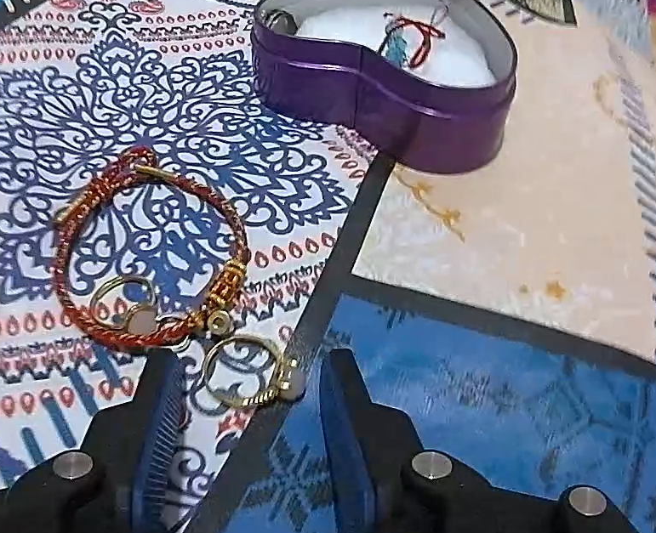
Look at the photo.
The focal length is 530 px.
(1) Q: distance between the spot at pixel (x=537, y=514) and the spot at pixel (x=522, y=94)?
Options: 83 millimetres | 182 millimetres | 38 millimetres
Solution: 182 millimetres
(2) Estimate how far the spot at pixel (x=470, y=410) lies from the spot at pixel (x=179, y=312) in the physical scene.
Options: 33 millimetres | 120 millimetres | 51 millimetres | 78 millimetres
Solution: 78 millimetres
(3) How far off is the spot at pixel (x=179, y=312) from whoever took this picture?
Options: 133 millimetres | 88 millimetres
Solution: 133 millimetres
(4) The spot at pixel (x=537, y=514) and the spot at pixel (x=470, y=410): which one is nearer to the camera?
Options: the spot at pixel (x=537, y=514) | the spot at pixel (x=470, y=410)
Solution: the spot at pixel (x=537, y=514)
